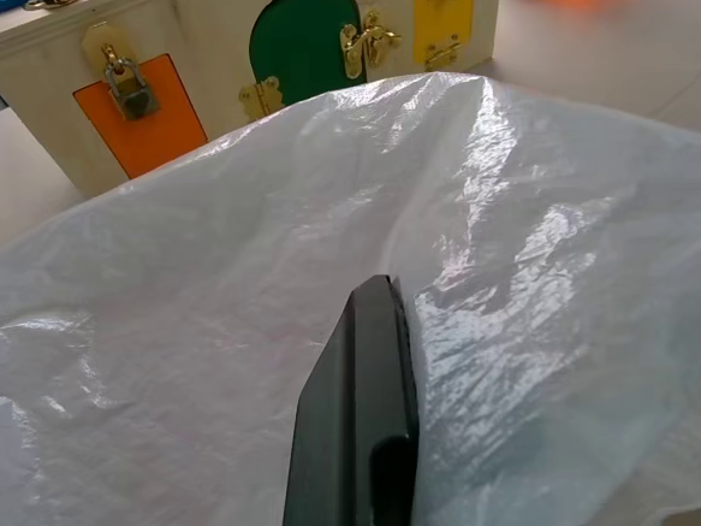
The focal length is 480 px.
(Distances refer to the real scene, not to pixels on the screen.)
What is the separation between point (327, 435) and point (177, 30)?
214 mm

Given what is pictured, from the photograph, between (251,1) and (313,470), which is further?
(251,1)

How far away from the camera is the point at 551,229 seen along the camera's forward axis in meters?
0.080

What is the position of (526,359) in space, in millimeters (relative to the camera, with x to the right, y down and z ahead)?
(24, 13, 65)

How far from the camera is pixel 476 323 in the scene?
0.233ft

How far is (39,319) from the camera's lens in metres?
0.119

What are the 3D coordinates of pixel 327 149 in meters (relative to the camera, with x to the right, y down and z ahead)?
(-0.006, -0.031, 0.128)

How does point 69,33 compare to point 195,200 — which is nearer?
point 195,200

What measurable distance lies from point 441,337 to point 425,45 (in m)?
0.266

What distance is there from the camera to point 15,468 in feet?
0.326

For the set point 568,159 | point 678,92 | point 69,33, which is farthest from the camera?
point 678,92

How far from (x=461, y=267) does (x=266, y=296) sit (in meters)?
0.059

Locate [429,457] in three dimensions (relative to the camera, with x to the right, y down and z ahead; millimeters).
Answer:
(10, 25, 61)

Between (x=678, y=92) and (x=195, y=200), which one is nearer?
(x=195, y=200)

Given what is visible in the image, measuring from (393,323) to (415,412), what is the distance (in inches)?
0.62

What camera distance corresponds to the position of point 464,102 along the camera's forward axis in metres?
0.116

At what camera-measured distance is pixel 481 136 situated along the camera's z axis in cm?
10.5

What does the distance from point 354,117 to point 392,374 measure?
0.271 feet

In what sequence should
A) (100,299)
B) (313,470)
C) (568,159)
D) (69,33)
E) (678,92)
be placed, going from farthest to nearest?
(678,92) → (69,33) → (100,299) → (568,159) → (313,470)

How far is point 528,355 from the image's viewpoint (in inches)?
2.57

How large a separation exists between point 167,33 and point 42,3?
0.051 metres

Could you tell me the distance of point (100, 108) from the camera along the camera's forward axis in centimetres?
22.9

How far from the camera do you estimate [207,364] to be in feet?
0.380
